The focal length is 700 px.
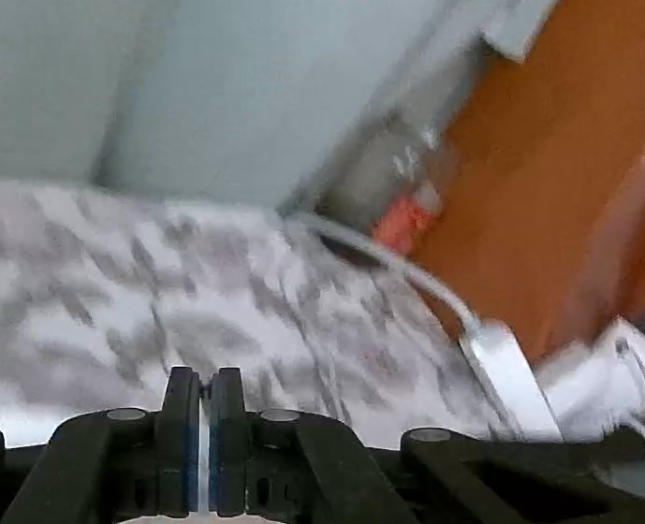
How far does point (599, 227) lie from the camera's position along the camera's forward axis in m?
0.469

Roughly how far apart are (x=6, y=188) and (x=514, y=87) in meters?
0.374

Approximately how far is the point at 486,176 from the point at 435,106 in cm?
6.8

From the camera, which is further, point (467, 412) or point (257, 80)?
point (467, 412)

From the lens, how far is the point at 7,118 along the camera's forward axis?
34.0 centimetres

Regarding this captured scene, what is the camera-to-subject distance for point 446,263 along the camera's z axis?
55.2cm

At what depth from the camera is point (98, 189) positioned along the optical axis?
1.363 feet

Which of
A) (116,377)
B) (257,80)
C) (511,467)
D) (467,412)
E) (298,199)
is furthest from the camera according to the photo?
(298,199)

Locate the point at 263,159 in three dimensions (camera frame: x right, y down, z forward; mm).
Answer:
(-39, -68, 462)

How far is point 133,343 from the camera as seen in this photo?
1.112 feet

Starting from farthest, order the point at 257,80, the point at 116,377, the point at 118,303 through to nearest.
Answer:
the point at 257,80
the point at 118,303
the point at 116,377

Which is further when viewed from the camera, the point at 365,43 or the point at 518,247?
the point at 518,247

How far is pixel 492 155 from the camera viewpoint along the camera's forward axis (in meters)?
0.530

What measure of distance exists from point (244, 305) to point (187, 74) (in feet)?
0.467

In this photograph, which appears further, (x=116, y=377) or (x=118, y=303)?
(x=118, y=303)

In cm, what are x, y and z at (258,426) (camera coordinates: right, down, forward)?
(-1.0, 2.8, 11.6)

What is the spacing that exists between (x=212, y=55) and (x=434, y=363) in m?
0.263

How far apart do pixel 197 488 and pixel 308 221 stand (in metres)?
0.420

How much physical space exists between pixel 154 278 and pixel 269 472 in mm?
291

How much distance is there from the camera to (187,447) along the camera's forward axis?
0.367 feet

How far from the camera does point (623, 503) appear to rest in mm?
75

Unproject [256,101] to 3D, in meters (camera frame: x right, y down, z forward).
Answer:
(-0.039, -0.098, 0.420)

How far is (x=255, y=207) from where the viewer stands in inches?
19.62
